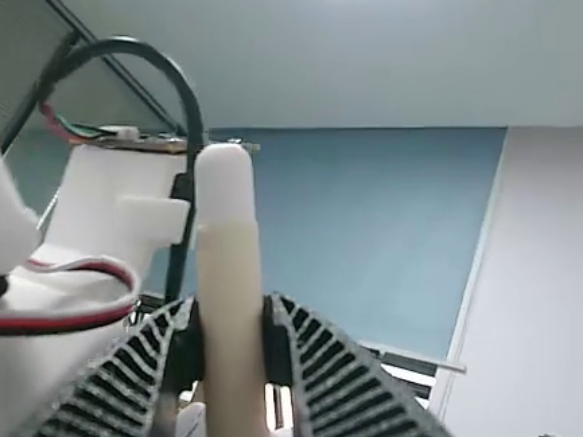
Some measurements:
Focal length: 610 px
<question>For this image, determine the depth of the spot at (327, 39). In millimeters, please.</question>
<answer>around 2667 mm</answer>
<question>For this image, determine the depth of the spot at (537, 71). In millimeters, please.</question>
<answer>around 2455 mm</answer>
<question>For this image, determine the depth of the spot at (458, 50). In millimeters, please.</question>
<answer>around 2474 mm</answer>
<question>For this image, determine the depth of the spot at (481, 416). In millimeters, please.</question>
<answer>around 2235 mm</answer>
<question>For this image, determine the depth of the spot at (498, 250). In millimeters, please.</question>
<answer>around 2564 mm</answer>
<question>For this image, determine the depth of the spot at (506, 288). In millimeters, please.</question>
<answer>around 2453 mm</answer>
